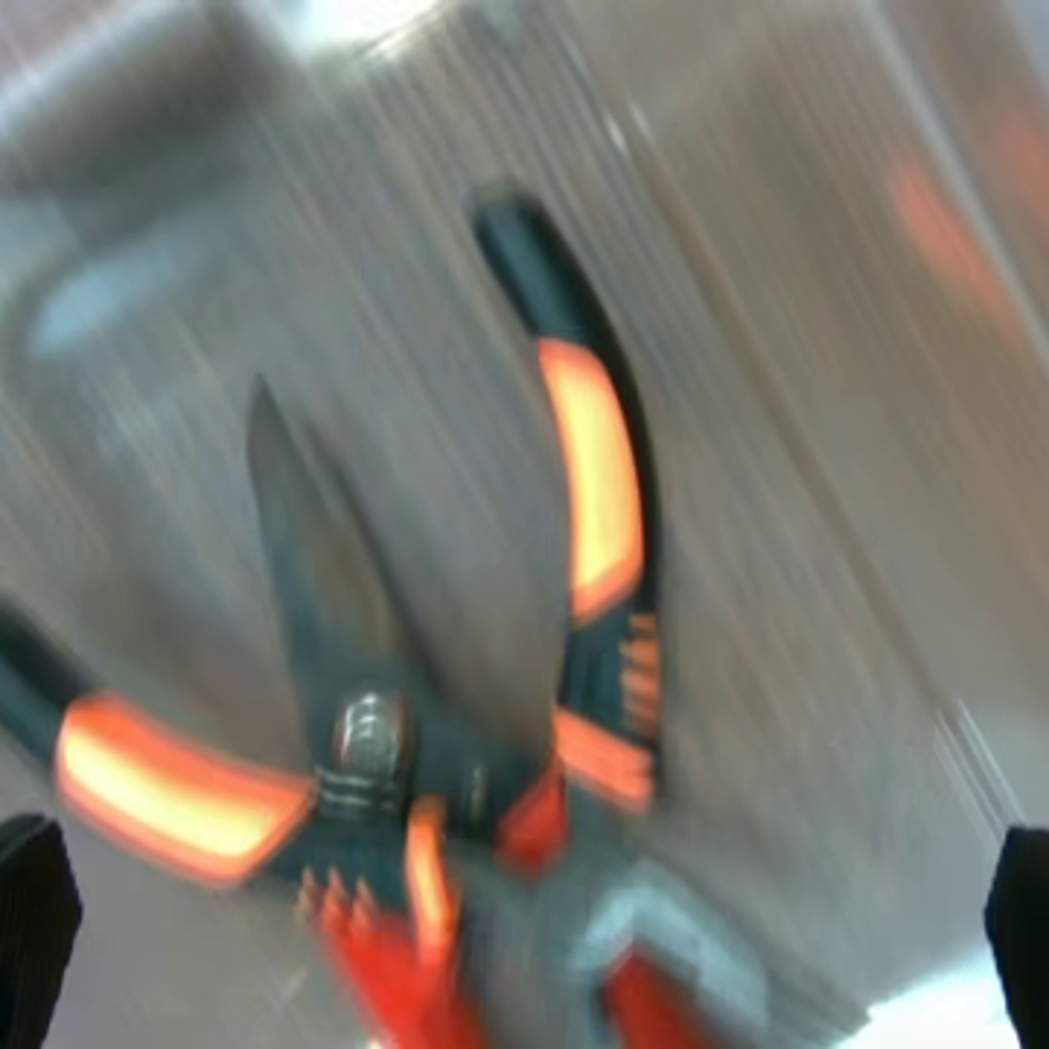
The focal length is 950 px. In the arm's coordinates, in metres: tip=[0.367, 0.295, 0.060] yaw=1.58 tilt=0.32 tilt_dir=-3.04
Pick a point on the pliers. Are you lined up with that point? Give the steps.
Pliers: pixel (426, 802)
Going straight down, the gripper lands at: (541, 711)
Gap right in the picture ≈ -0.018 m
Gap up in the picture ≈ -0.017 m
Picture right, in the arm's axes = (cos(yaw), sin(yaw)) = (cos(1.58), sin(1.58)) = (-0.009, 1.000)
Picture up, in the arm's axes = (-sin(yaw), cos(yaw)) = (-1.000, -0.009)
Move = gap right · picture right + gap up · picture up = -0.018 · (-0.009, 1.000) + (-0.017) · (-1.000, -0.009) = (0.017, -0.018) m
Goal = tip + move = (0.367, 0.295) + (0.017, -0.018) = (0.384, 0.277) m
Distance to move = √(0.017² + (-0.018)²) = 0.025 m
Lined up (within 0.02 m)? 0.025 ≥ 0.02, so no
